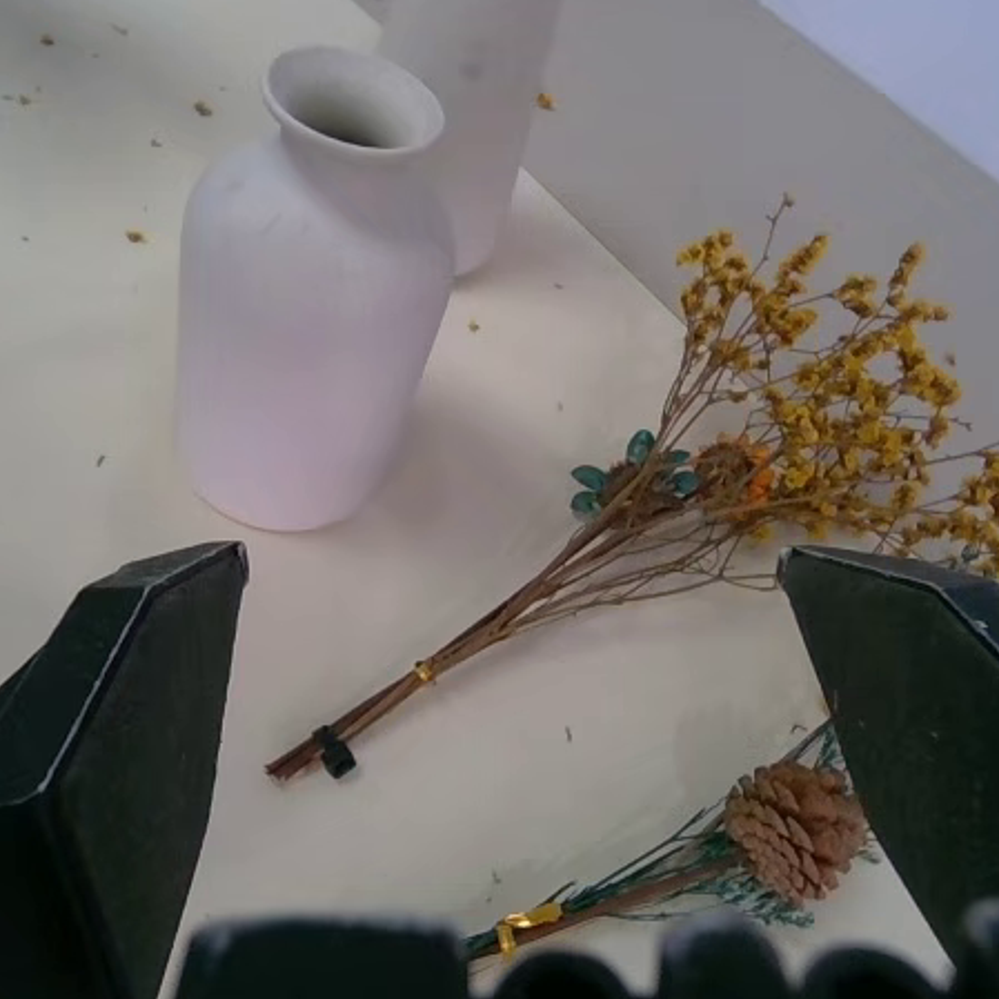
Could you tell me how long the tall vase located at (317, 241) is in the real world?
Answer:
14.3 cm
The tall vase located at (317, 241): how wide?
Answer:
7.2 cm
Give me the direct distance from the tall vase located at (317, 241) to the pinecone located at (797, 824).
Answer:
20.1 cm
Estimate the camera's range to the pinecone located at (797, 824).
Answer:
23.9 cm
